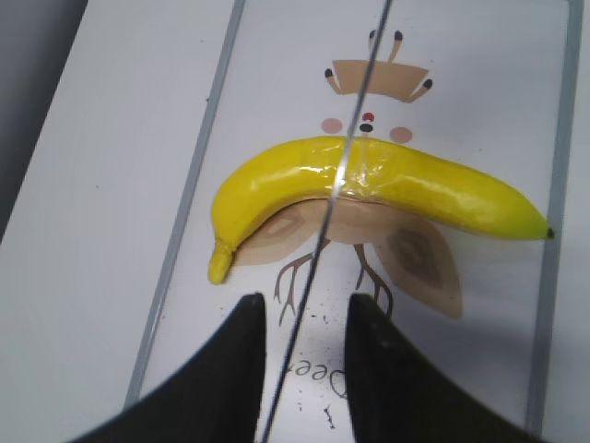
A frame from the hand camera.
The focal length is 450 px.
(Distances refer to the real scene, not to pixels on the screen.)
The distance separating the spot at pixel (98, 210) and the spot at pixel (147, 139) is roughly 5.7 cm.
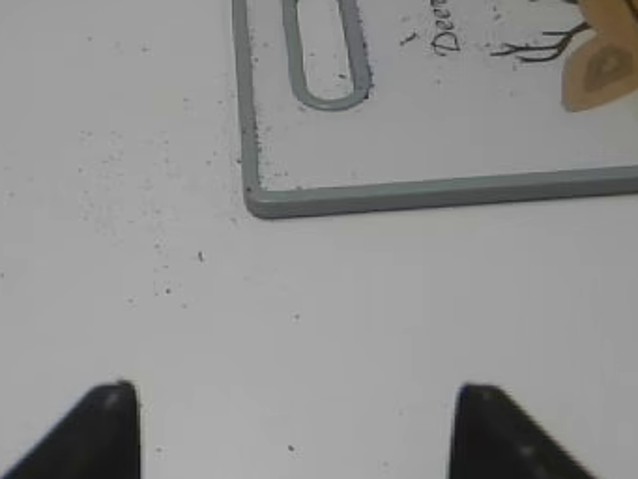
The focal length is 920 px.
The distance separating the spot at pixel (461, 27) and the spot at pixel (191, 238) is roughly 18.4 cm.
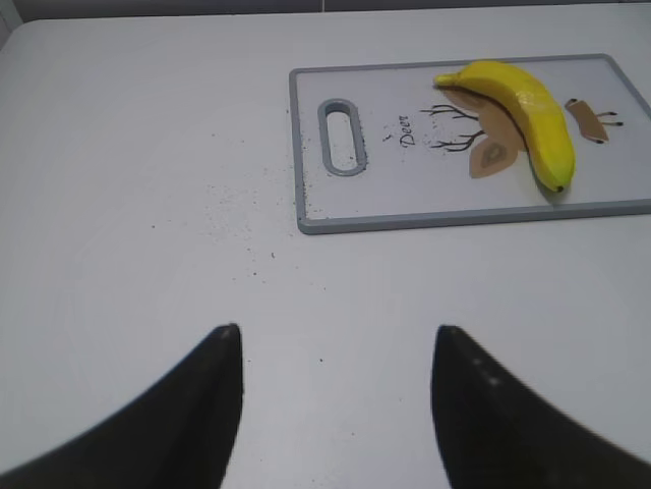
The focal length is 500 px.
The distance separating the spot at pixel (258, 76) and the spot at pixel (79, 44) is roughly 23.3 cm.
